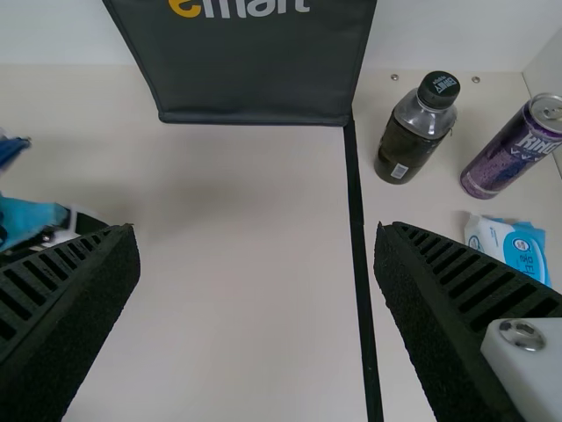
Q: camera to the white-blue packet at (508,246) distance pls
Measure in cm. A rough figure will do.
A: 40 cm.
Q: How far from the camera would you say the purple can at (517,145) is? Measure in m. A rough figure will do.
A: 0.39 m.
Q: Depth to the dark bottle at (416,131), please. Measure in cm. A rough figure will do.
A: 40 cm.
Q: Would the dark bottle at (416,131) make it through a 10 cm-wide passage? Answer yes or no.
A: Yes.
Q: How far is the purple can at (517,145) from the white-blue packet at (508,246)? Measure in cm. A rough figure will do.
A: 12 cm.
